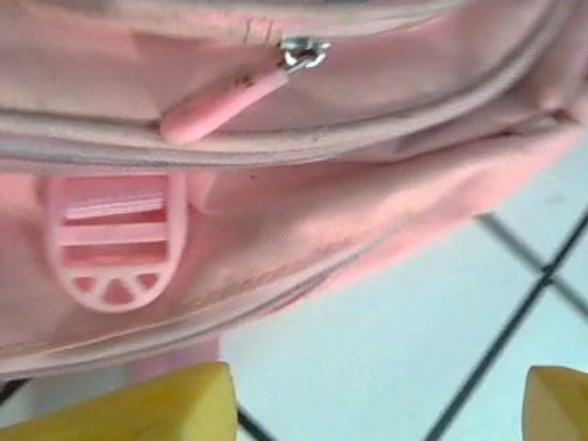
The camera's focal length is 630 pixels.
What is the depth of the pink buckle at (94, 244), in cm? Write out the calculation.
Physical size ≈ 3.2 cm
Edges: (45, 246), (185, 242)
Size in the image = √((185 − 45)² + (246 − 242)²) = 140 px
Depth = focal length × physical size / size in the image = 630 × 3.2 / 140 = 14.4 cm
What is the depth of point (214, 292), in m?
0.159
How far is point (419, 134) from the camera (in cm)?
16.7
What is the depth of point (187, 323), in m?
0.160
